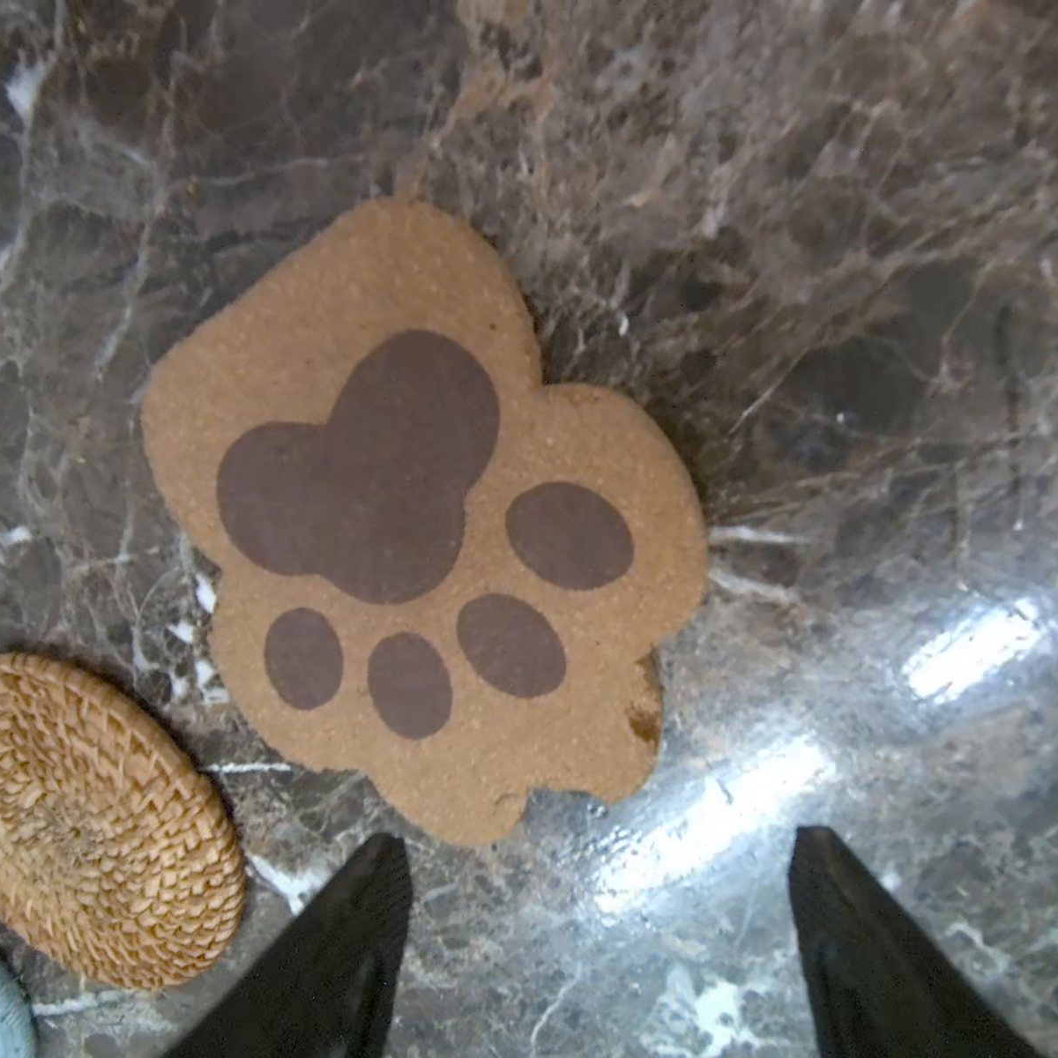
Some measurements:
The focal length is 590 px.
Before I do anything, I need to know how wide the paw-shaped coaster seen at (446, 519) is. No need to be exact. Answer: ~12 centimeters.
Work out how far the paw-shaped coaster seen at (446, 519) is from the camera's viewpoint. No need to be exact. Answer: ~12 centimeters.
